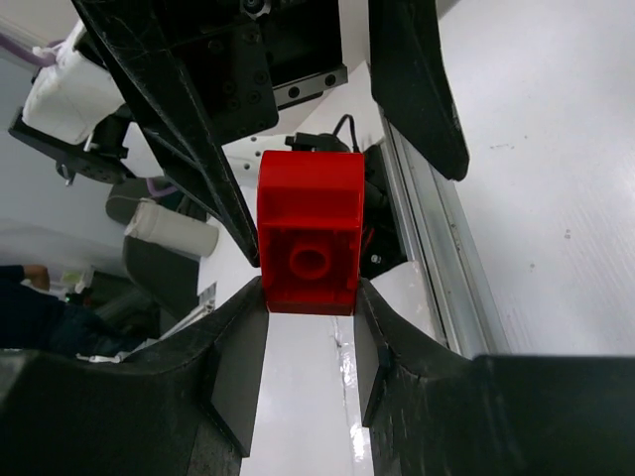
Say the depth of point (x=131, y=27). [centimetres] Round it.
Roughly 12 centimetres.
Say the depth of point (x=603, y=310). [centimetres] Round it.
Roughly 30 centimetres.
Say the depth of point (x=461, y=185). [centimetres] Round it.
Roughly 45 centimetres.
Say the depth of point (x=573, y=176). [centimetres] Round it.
Roughly 35 centimetres.
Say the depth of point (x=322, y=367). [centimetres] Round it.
Roughly 52 centimetres.
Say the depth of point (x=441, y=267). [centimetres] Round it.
Roughly 44 centimetres.
